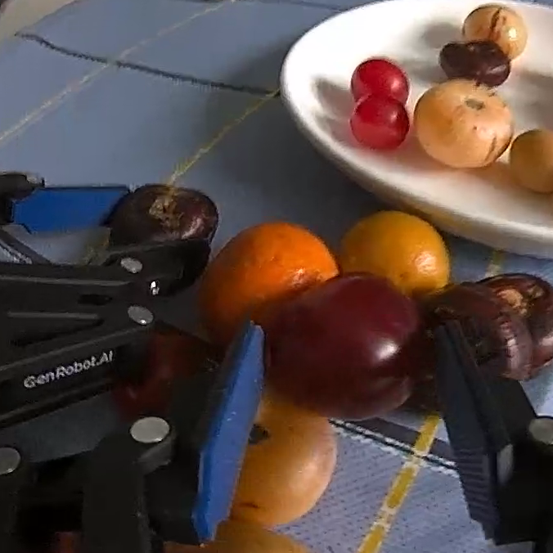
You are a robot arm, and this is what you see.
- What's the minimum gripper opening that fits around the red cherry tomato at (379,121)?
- about 0.027m
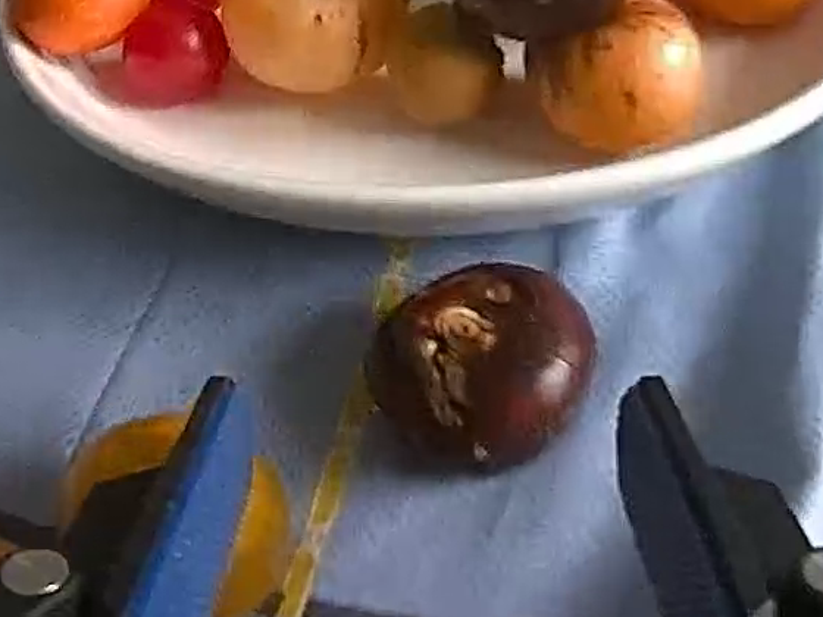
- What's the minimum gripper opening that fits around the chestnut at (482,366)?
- about 0.040m
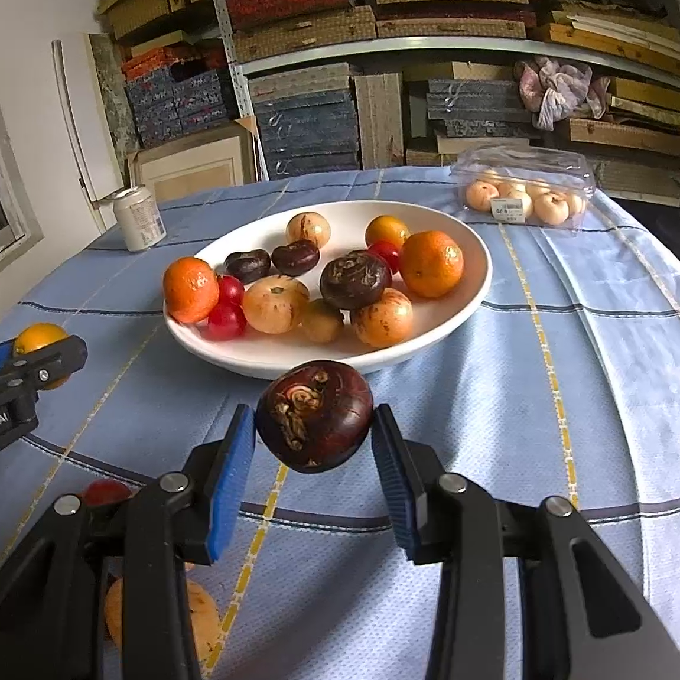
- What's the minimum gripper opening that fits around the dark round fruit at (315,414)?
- about 0.040m
